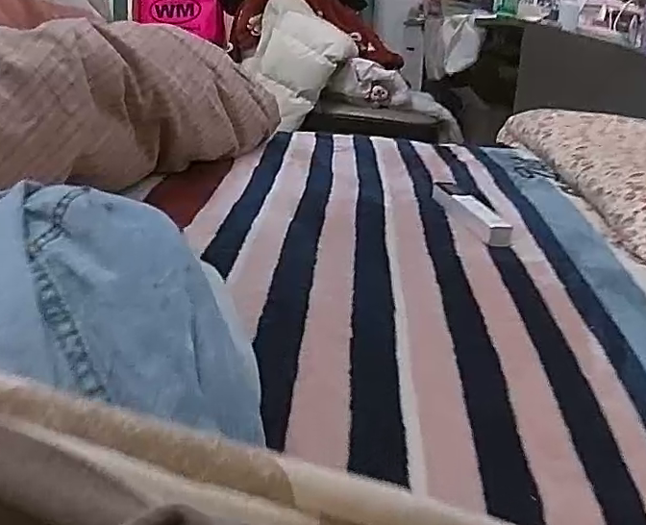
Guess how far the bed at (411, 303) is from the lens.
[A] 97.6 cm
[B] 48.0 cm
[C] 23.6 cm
B
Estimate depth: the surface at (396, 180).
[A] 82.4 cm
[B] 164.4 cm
A
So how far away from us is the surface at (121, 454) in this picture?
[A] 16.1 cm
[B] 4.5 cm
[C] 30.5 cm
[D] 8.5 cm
A
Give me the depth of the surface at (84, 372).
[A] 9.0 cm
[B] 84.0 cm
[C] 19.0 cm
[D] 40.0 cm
C
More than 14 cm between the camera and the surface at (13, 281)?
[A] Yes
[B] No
A
